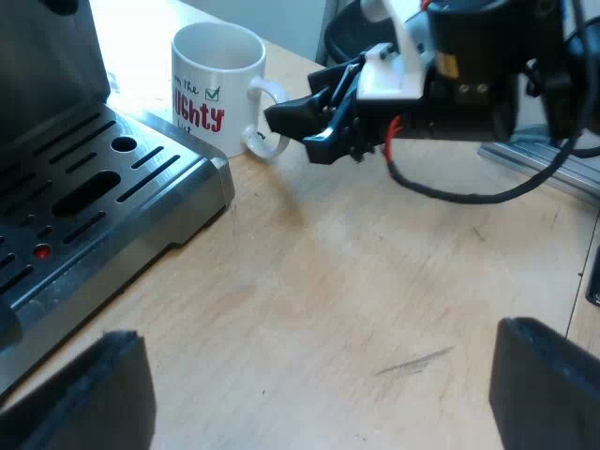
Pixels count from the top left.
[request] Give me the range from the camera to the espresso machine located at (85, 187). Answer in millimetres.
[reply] 402mm
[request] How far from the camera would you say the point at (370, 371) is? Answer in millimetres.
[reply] 403mm
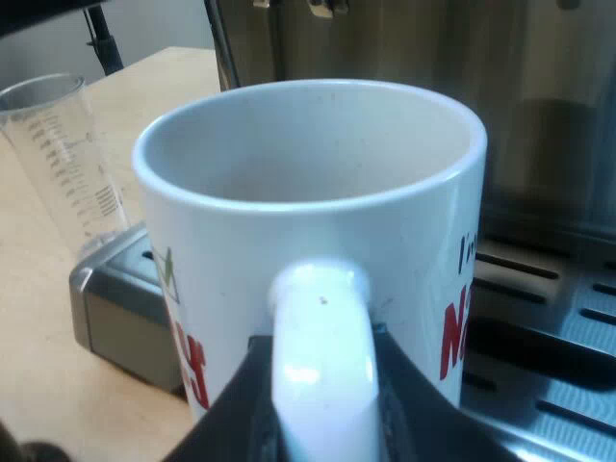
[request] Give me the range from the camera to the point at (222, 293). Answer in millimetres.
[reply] 124mm
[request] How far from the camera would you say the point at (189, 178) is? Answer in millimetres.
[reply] 161mm
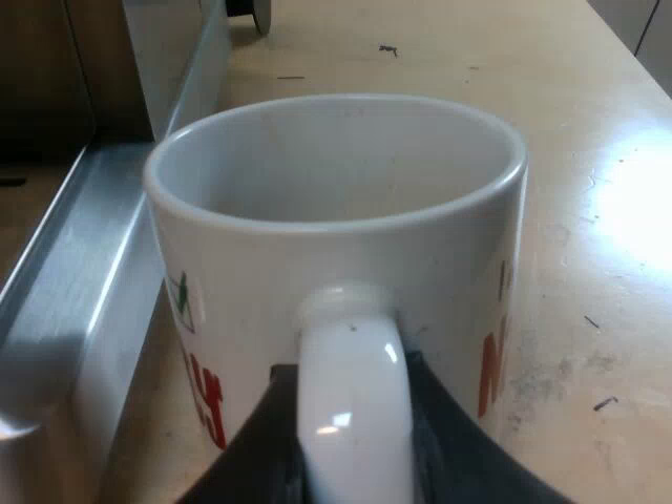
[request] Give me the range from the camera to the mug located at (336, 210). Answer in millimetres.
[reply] 189mm
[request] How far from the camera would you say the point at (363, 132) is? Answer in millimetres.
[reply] 184mm
